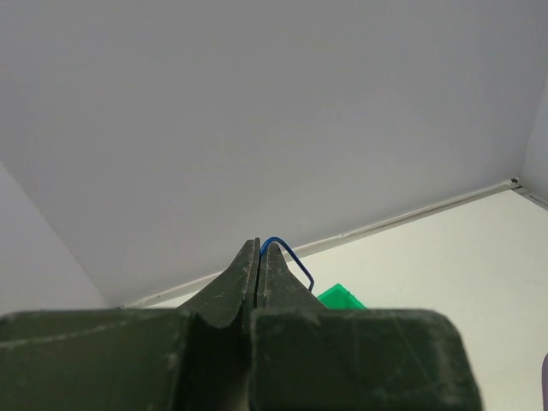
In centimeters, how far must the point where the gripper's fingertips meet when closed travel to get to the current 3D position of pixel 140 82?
55.1

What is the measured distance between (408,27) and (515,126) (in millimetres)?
440

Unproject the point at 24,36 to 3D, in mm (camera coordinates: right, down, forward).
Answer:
(-386, -267, 509)

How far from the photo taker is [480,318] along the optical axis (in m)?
0.632

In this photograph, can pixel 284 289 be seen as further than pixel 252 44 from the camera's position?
No

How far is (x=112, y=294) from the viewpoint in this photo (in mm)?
832

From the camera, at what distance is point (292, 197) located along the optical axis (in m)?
0.807

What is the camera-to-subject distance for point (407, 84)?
71.9 centimetres

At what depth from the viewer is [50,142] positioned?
1.975 feet

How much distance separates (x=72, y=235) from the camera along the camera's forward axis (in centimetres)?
71.5

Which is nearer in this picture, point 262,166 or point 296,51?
point 296,51

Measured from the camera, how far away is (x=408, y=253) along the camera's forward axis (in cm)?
79.9

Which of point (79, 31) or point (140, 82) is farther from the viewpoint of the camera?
point (140, 82)

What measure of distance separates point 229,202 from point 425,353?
0.751 metres

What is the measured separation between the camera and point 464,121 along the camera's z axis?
811 millimetres

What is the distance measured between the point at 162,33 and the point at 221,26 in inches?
3.93

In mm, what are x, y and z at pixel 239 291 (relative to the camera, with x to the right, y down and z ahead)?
(-10, 21, 87)

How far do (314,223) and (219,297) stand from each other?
79.7cm

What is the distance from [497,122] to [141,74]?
2.745ft

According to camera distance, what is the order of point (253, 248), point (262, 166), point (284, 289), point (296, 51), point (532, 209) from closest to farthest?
point (284, 289) < point (253, 248) < point (296, 51) < point (262, 166) < point (532, 209)

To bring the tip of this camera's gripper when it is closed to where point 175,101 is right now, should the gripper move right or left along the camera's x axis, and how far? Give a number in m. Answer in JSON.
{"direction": "left", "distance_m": 0.182}

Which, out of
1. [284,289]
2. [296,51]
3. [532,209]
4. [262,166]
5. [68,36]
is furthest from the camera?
[532,209]

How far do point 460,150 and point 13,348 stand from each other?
3.219 ft

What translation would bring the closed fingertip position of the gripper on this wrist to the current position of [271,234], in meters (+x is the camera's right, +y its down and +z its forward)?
(-0.006, 0.044, 0.705)

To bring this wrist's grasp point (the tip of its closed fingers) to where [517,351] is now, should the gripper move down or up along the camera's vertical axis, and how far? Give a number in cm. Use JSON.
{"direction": "down", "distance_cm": 22.7}

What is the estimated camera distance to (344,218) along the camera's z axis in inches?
34.97

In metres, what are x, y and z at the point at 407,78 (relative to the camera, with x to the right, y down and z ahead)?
(0.280, -0.282, 0.712)
